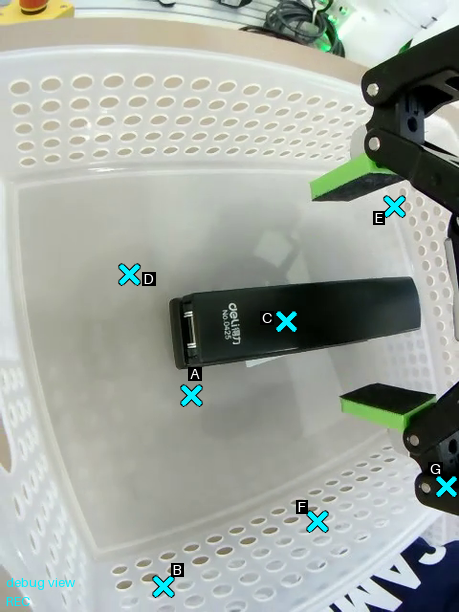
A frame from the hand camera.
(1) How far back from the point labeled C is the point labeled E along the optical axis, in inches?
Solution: 4.4 inches
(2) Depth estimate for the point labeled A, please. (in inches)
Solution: 6.3 inches
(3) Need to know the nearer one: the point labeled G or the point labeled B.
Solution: the point labeled G
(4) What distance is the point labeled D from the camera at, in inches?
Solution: 6.2 inches
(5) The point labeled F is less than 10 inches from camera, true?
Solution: yes
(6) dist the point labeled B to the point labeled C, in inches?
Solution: 4.8 inches
